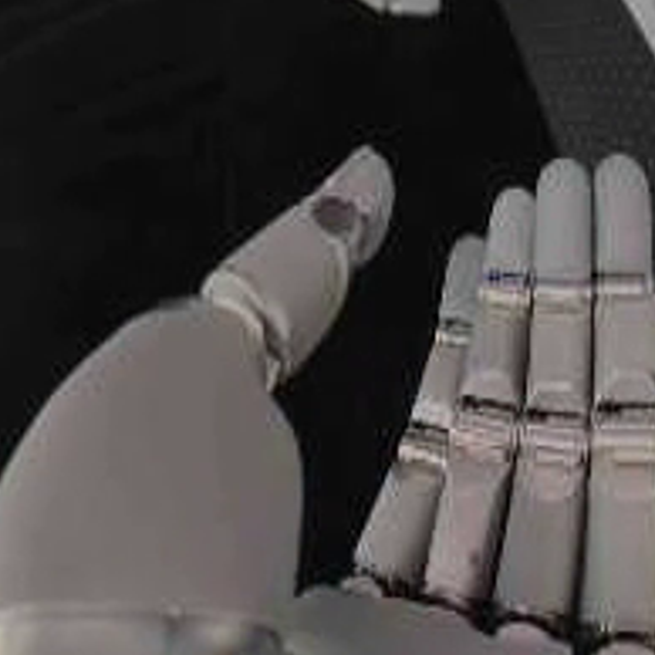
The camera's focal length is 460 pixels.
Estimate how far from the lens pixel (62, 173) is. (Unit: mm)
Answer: 808
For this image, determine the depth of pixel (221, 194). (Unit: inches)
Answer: 28.7
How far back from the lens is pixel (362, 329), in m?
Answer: 0.567
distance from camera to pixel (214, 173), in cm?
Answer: 74.8
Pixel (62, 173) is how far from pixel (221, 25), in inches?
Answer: 16.0
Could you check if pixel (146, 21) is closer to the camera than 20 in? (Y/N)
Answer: N
